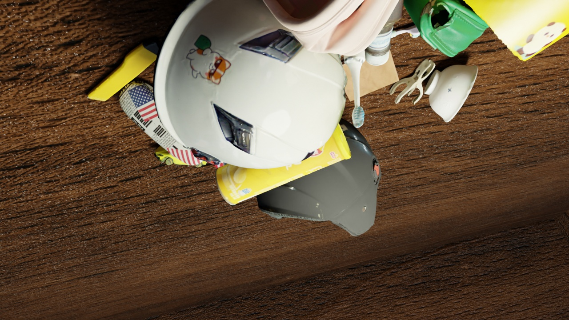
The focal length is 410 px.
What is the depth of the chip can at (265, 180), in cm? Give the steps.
Edge pixels: (218, 189), (346, 138)
True size across the line of sight ≈ 22.1 cm
Apparent size = √((346 - 218)² + (189 - 138)²) = 138 px
Depth = focal length × true size / apparent size = 410 × 22.1 / 138 = 65.7 cm
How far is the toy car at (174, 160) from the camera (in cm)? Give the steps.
Edge pixels: (156, 149), (204, 165)
True size across the line of sight ≈ 10.0 cm
Apparent size = √((204 - 156)² + (165 - 149)²) = 51 px
Depth = focal length × true size / apparent size = 410 × 10.0 / 51 = 80.4 cm
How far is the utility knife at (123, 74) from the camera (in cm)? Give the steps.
Edge pixels: (92, 99), (157, 44)
True size across the line of sight ≈ 12.2 cm
Apparent size = √((157 - 92)² + (99 - 44)²) = 85 px
Depth = focal length × true size / apparent size = 410 × 12.2 / 85 = 58.8 cm
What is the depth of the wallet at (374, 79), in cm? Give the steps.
Edge pixels: (345, 88), (397, 73)
True size across the line of sight ≈ 9.9 cm
Apparent size = √((397 - 345)² + (88 - 73)²) = 54 px
Depth = focal length × true size / apparent size = 410 × 9.9 / 54 = 75.2 cm
